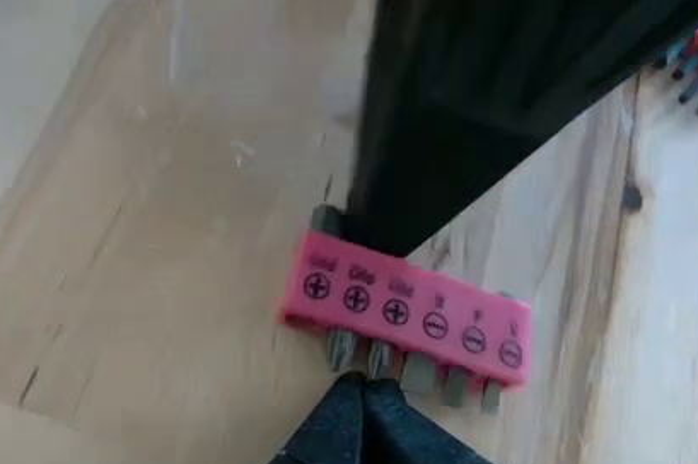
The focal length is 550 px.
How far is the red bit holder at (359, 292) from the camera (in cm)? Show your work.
Actual size ≈ 4.6 cm
Opposite edges: (291, 273), (529, 348)
Apparent size = √((529 - 291)² + (348 - 273)²) = 250 px
Distance from the camera = focal length · actual size / apparent size = 550 · 4.6 / 250 = 10.1 cm
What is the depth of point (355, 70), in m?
0.119
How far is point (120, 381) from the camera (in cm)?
9.2
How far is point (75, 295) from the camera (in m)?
0.093
